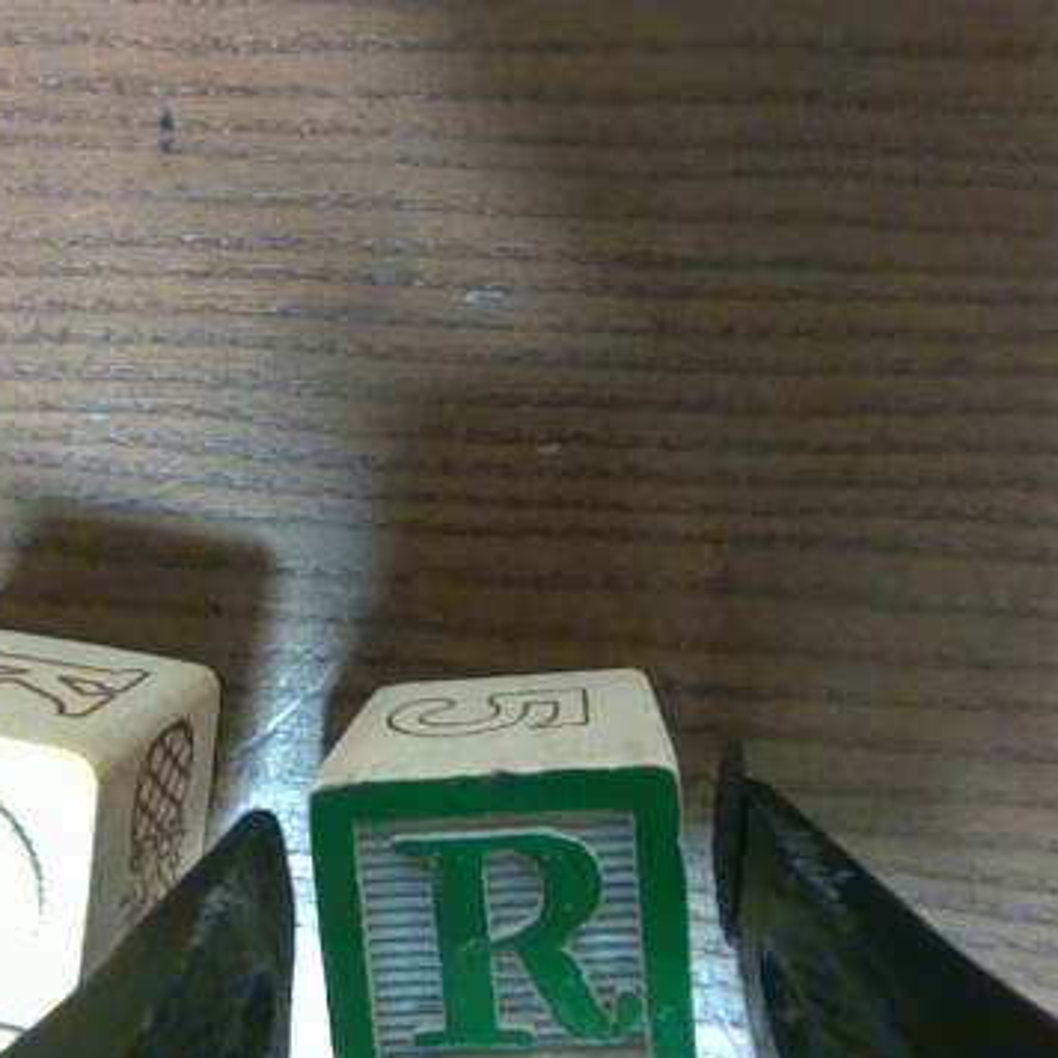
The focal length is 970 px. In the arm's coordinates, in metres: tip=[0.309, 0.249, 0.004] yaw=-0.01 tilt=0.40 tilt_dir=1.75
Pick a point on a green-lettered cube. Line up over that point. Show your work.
Green-lettered cube: at (500, 786)
Spot straight below the gripper: (478, 884)
Error right in the image ~ 0.003 m
Error up in the image ~ 0.015 m
Image right, in the arm's axes = (cos(yaw), sin(yaw)) = (cos(-0.01), sin(-0.01)) = (1.000, -0.010)
Image up, in the arm's axes = (-sin(yaw), cos(yaw)) = (0.010, 1.000)
Move = error right * image right + error up * image up = 0.003 * (1.000, -0.010) + 0.015 * (0.010, 1.000) = (0.003, 0.015) m
Target = tip + move = (0.309, 0.249) + (0.003, 0.015) = (0.312, 0.264) m
Length of the move = sqrt(0.003**2 + 0.015**2) = 0.015 m
Already lined up (within 0.02 m)? 0.015 < 0.02, so yes
